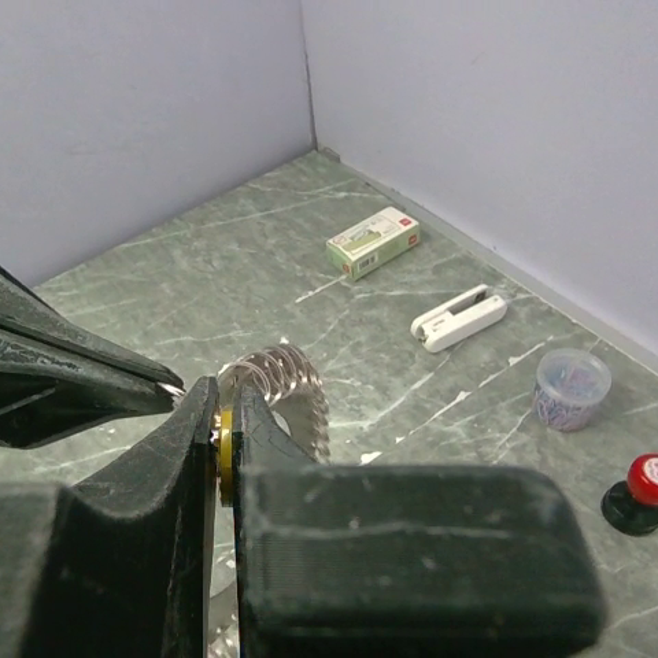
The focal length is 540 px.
How wide does the hand have to open to take the white clip near [474, 309]? Reply in plain English. Somewhere near 44 mm.
Find the true width of the small box near [385, 233]. Reply in plain English. Approximately 62 mm.
Next, the distance between the small box near [385, 233] and the white clip near [474, 309]. Reply in plain English. roughly 157 mm
wondering how long the small box near [385, 233] is
Reply in plain English. Approximately 117 mm.
What's the overall length of the white clip near [474, 309]? Reply in plain English. Roughly 103 mm.
